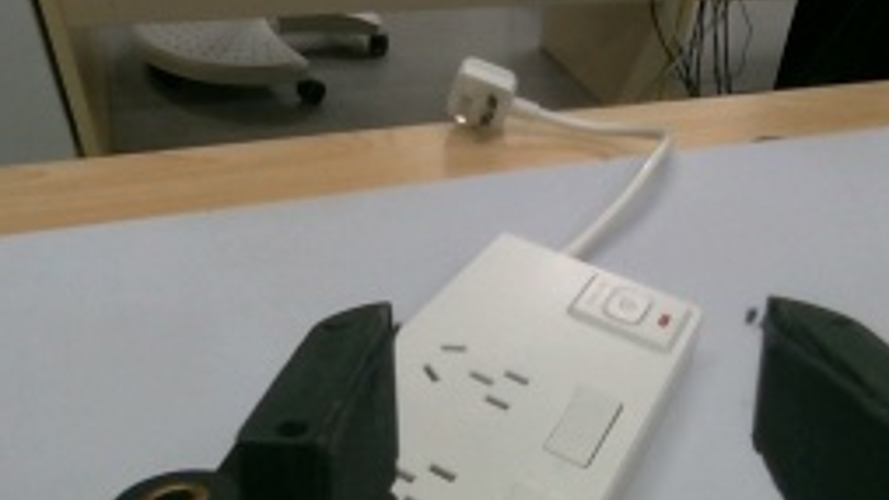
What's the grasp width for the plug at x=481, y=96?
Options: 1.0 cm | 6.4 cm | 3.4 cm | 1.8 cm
3.4 cm
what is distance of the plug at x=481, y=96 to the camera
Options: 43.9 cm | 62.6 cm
43.9 cm
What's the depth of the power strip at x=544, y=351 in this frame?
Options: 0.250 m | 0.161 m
0.250 m
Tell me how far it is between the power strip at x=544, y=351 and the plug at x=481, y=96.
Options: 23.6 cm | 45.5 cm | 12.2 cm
23.6 cm
